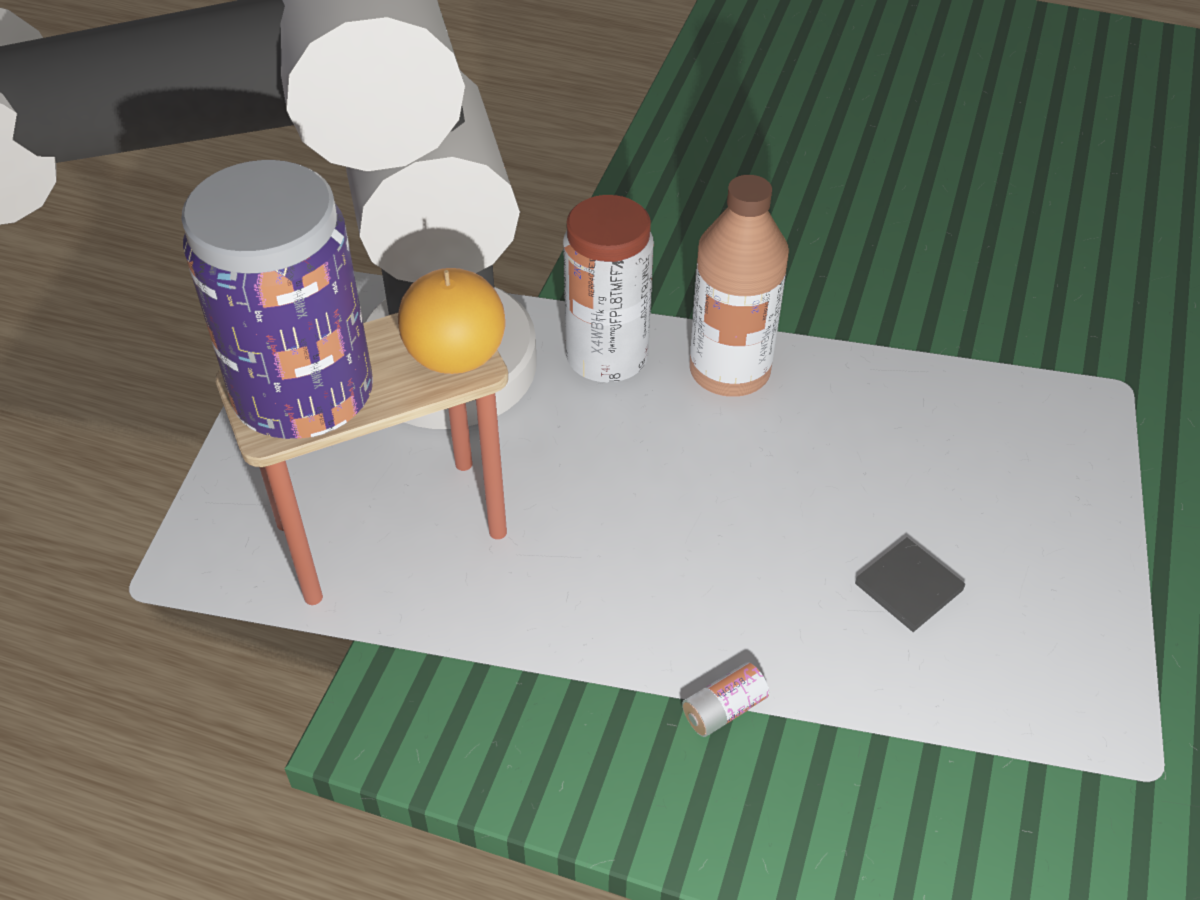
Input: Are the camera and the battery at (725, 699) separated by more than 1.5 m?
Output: no
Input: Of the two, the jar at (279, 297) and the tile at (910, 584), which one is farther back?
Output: The tile, by depth.
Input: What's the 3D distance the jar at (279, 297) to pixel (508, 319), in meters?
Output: That's roughly 0.351 m.
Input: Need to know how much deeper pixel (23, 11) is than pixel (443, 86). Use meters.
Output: 1.838 m more distance.
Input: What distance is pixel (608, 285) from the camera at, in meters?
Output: Roughly 0.950 m.
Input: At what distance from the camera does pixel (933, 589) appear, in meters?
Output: Its depth is about 0.900 m.
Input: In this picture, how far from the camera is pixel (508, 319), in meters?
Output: Estimated at 1.031 m.
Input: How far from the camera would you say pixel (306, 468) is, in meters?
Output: Maybe 0.978 m.
